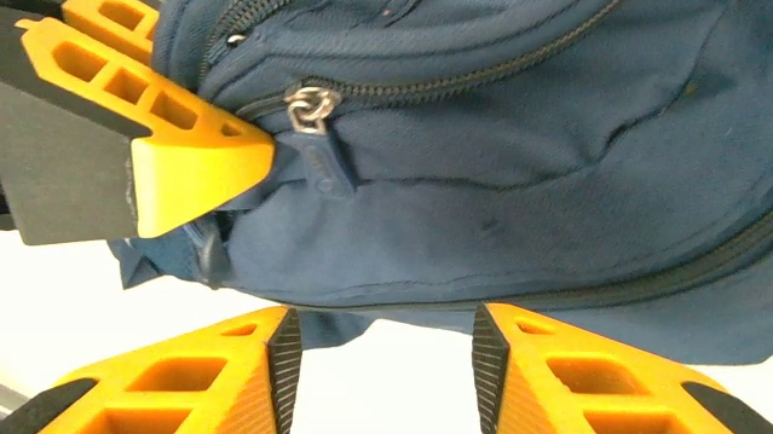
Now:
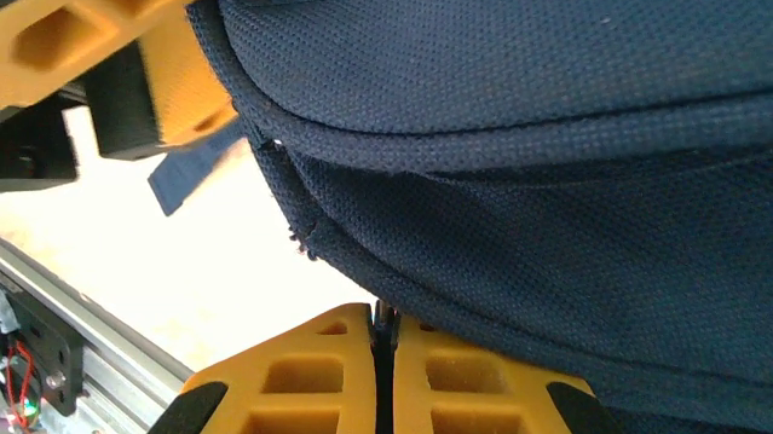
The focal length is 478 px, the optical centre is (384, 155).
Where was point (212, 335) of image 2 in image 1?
hidden
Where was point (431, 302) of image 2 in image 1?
moved
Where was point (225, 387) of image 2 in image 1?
on the gripper
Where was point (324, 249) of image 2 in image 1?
moved
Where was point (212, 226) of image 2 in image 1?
[200, 319]
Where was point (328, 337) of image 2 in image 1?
on the gripper
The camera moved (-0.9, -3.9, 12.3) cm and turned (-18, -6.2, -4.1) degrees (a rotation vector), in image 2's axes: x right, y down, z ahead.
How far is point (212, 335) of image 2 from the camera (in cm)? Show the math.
Match in image 1: hidden, so can't triangulate
Depth by eye ≈ 25.6 cm
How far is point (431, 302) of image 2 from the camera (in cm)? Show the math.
Match in image 1: it moved, so can't triangulate
Depth by eye ≈ 6.9 cm
